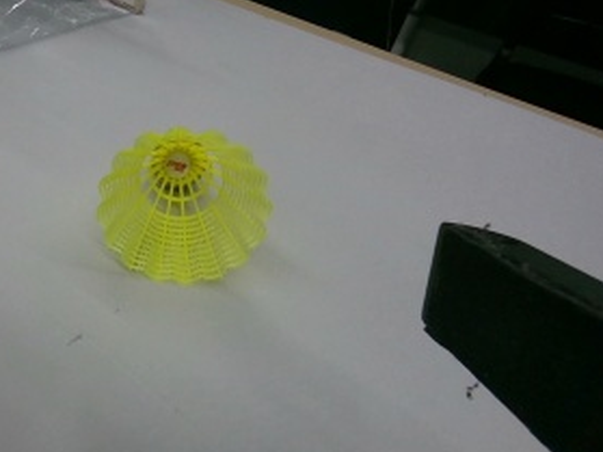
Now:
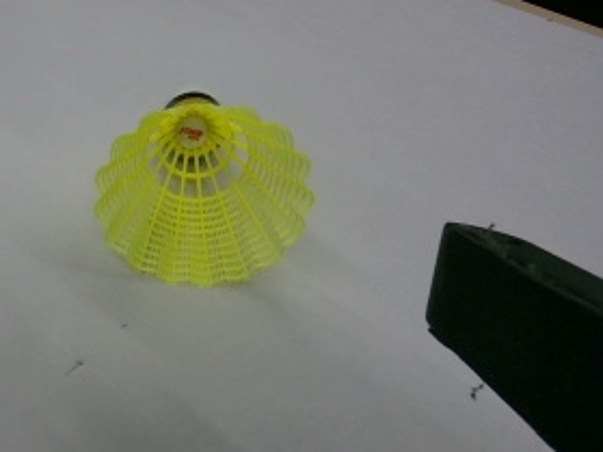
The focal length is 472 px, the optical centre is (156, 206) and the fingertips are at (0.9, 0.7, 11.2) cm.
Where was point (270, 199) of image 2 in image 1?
[240, 213]
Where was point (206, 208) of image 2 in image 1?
[188, 224]
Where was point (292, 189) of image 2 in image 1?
[256, 201]
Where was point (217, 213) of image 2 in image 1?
[197, 228]
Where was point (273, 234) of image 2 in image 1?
[241, 240]
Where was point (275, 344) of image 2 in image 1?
[244, 330]
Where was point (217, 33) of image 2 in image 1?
[199, 87]
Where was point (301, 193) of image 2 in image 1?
[262, 203]
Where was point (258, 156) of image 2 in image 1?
[229, 179]
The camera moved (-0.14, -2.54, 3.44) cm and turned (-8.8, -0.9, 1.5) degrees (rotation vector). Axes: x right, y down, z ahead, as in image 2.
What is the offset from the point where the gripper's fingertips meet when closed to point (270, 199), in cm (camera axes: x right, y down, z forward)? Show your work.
In image 1: (240, 213)
Lens distortion: small
Without the rotation = (240, 213) rotated by (8.8, 0.9, -1.5) degrees = (248, 138)
Disparity in y = 138 - 199 = -61 px
Pixels from centre = 138 - 206 = -68 px
Depth = (focal length × move down - pixels from centre × move ahead) / disparity = (472 × (-2.54) - (-68) × 3.44) / (-61) = (-1198.88 - (-233.92)) / (-61) = -964.96 / (-61) = 15.8 cm
Right of the camera = (x - centre x) × depth / focal length = (270 - 156) × 15.8 / 472 = 3.8 cm
Down from the camera = (y - centre y) × depth / focal length = (199 - 206) × 15.8 / 472 = -0.2 cm
Offset = (right, down, depth) - fingertips = (3.8, -0.2, 15.8) - (0.9, 0.7, 11.2) = (2.9, -0.9, 4.6) cm
Would the fingertips close on that exact spot? no
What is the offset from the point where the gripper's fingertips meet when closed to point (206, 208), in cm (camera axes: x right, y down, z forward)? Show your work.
In image 1: (188, 224)
Lens distortion: small
Without the rotation = (188, 224) rotated by (8.8, 0.9, -1.5) degrees = (195, 150)
Disparity in y = 150 - 208 = -58 px
Pixels from centre = 150 - 206 = -56 px
Depth = (focal length × move down - pixels from centre × move ahead) / disparity = (472 × (-2.54) - (-56) × 3.44) / (-58) = (-1198.88 - (-192.64)) / (-58) = -1006.24 / (-58) = 17.3 cm
Right of the camera = (x - centre x) × depth / focal length = (206 - 156) × 17.3 / 472 = 1.8 cm
Down from the camera = (y - centre y) × depth / focal length = (208 - 206) × 17.3 / 472 = 0.1 cm
Offset = (right, down, depth) - fingertips = (1.8, 0.1, 17.3) - (0.9, 0.7, 11.2) = (0.9, -0.6, 6.1) cm
Would the fingertips close on that exact spot? no
